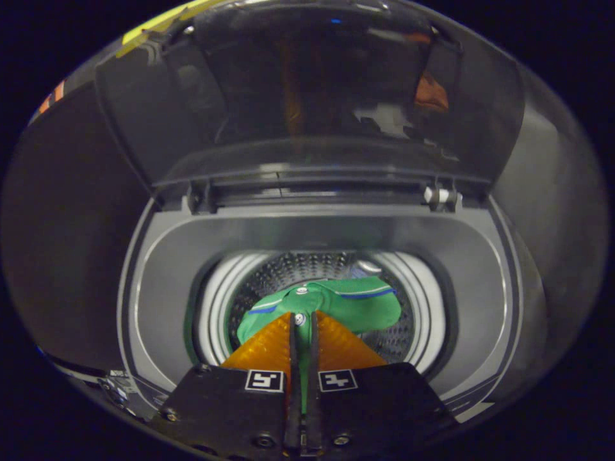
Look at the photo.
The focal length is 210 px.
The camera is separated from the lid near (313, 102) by 13 centimeters.
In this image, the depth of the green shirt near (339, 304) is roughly 13 centimeters.
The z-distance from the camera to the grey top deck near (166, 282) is 17 centimeters.
